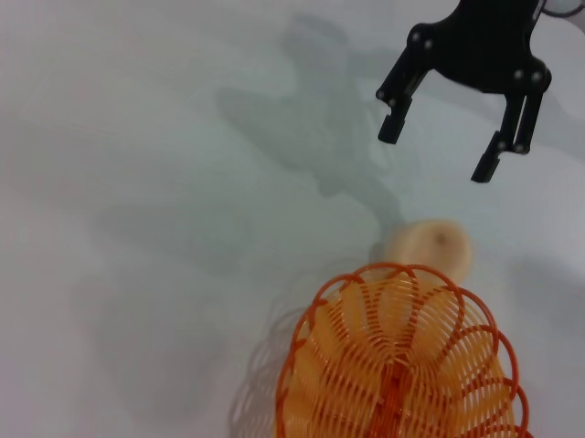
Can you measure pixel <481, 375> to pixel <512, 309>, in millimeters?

106 millimeters

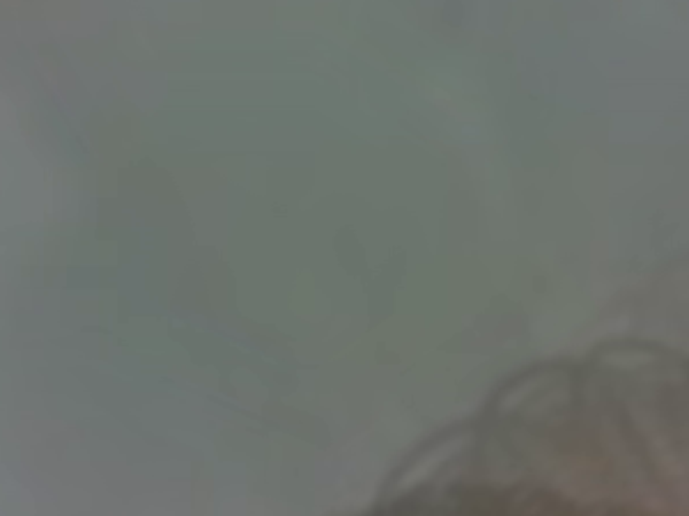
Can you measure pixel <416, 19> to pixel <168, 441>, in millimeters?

108 millimeters

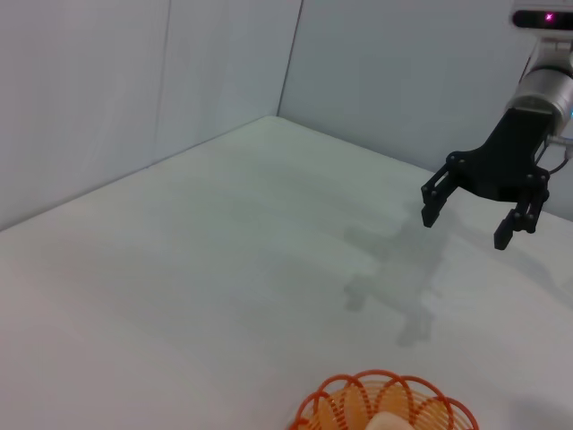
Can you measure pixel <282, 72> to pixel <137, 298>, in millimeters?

585 millimeters

